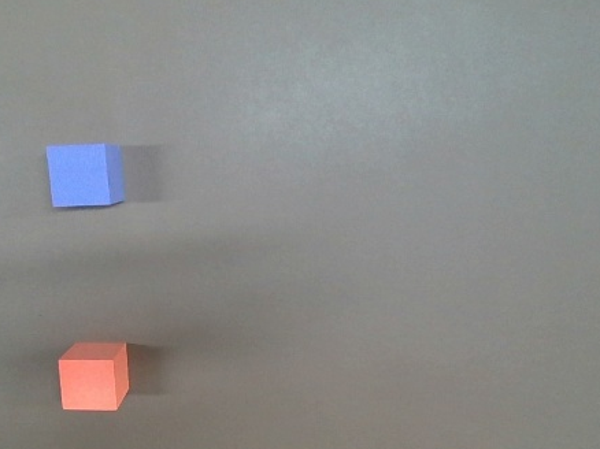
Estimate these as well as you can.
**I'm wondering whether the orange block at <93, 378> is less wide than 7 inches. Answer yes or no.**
Yes

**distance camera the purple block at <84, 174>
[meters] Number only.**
0.525

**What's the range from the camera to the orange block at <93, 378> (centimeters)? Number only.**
58.5

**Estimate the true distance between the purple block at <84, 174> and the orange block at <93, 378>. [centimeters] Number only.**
22.0

